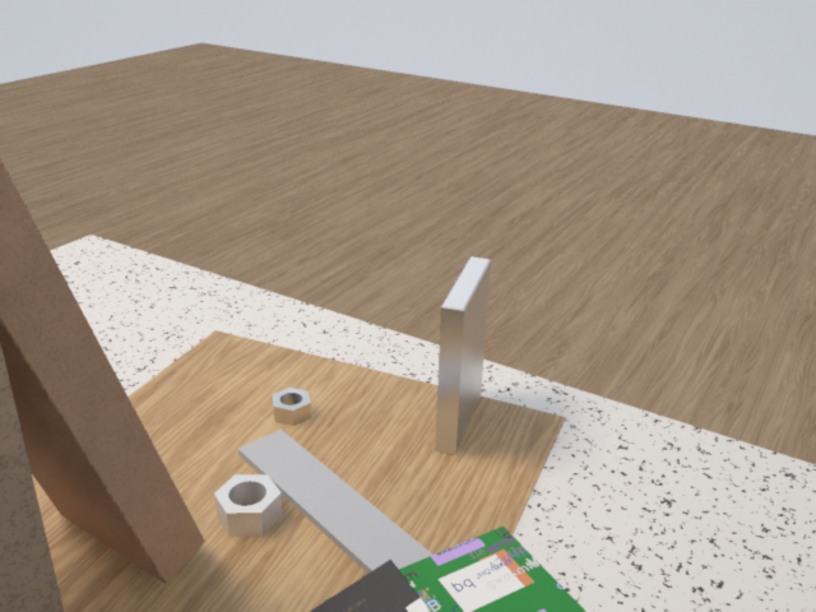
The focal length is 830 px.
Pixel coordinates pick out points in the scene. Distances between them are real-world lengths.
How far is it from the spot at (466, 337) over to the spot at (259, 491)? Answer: 12.0 centimeters
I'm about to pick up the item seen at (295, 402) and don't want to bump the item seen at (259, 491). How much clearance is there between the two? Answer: 5.7 centimeters
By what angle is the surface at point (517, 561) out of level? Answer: 0°
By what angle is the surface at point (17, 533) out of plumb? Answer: 0°
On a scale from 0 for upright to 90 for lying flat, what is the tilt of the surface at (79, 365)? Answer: 0°
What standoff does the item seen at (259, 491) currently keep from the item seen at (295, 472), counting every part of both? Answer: 0.6 centimeters
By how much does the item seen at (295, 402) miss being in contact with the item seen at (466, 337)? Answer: 7.1 centimeters
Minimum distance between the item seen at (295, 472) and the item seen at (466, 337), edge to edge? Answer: 5.2 centimeters
